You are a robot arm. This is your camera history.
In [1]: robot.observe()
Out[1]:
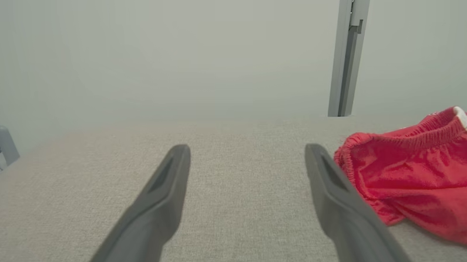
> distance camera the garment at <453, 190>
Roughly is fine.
0.23m.
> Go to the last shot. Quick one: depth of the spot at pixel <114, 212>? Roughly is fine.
0.30m.
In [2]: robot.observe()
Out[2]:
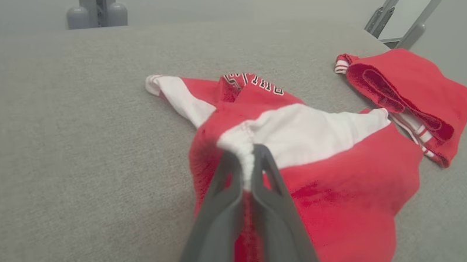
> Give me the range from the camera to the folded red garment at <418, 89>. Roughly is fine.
0.35m.
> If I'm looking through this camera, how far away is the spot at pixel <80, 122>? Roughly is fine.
0.23m.
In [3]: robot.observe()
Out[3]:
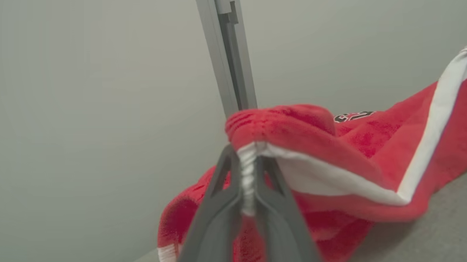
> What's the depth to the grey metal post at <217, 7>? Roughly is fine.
0.44m.
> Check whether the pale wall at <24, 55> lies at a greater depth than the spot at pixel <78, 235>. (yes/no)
No.
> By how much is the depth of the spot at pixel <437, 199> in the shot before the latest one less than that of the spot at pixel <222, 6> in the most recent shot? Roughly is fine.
0.16m.
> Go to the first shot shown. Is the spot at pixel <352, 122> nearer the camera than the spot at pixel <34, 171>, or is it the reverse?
The spot at pixel <34, 171>.
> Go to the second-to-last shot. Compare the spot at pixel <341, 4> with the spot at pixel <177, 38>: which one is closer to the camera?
The spot at pixel <177, 38>.
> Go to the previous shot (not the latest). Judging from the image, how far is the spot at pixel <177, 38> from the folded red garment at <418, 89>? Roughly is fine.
0.30m.
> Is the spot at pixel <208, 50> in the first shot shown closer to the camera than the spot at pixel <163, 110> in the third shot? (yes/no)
No.
